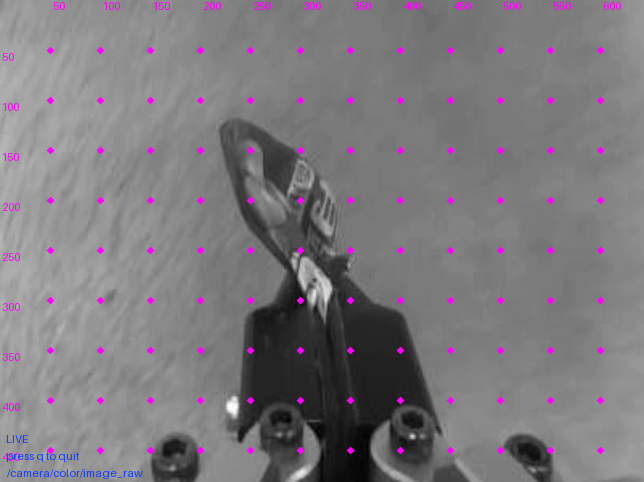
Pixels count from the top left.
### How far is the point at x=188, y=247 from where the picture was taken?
In this image, the depth of the point at x=188, y=247 is roughly 20.0 cm.

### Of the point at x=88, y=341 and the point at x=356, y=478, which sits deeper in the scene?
Of the point at x=88, y=341 and the point at x=356, y=478, the one farther from the camera is the point at x=88, y=341.

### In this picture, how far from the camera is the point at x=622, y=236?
The point at x=622, y=236 has a depth from the camera of 22.5 cm.

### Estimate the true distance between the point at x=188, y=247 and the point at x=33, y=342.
The point at x=188, y=247 and the point at x=33, y=342 sit about 6.2 cm from each other.

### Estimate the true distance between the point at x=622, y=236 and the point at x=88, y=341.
Taking depth into account, the point at x=622, y=236 and the point at x=88, y=341 are 21.4 cm apart.

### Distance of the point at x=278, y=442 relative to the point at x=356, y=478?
The real-world distance between the point at x=356, y=478 and the point at x=278, y=442 is approximately 1.9 cm.

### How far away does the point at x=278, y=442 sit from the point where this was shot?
The picture puts the point at x=278, y=442 at a depth of 9.2 cm.

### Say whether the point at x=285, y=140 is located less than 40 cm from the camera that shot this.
yes

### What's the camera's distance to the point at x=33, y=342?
The camera sees the point at x=33, y=342 at a depth of 17.7 cm.

